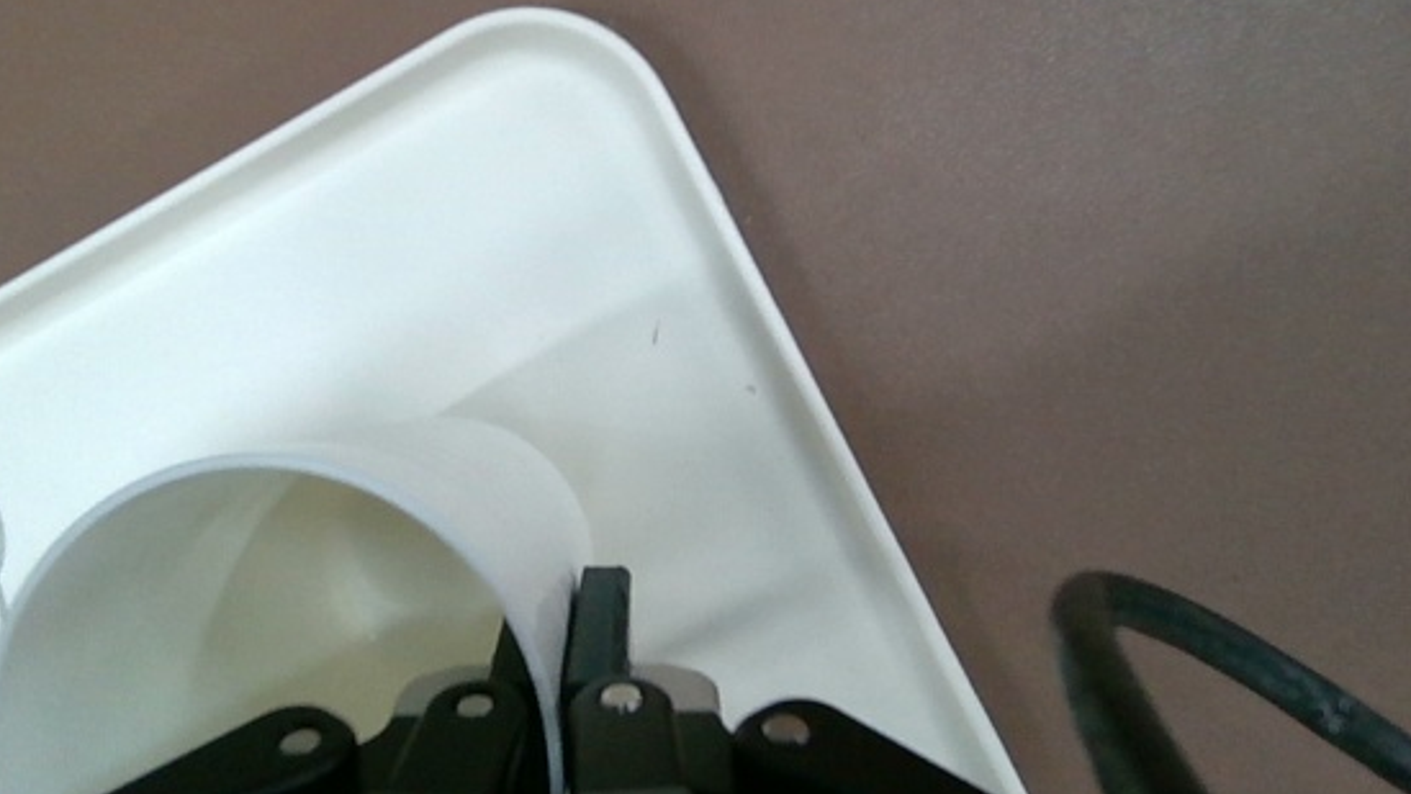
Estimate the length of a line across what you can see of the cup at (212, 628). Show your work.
Actual size: about 7.8 cm
Endpoints: (7, 624), (564, 637)
Apparent size = sqrt((564 - 7)^2 + (637 - 624)^2) = 557 px
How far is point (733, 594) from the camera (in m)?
0.20
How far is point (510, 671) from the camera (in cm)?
12.8
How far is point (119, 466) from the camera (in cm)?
22.7
